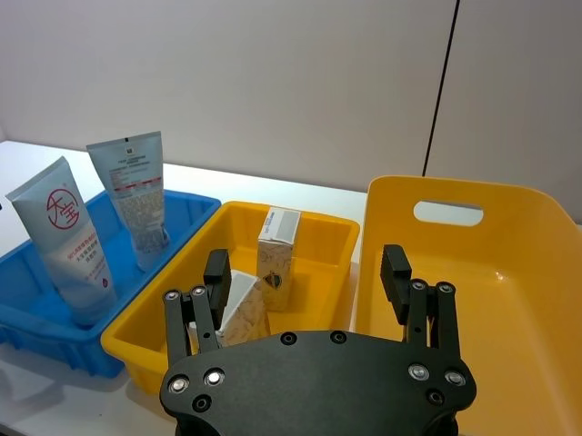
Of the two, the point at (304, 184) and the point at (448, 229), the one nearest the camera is the point at (448, 229).
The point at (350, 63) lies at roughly 52.4 centimeters from the camera.
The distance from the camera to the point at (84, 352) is 31.9 centimeters.
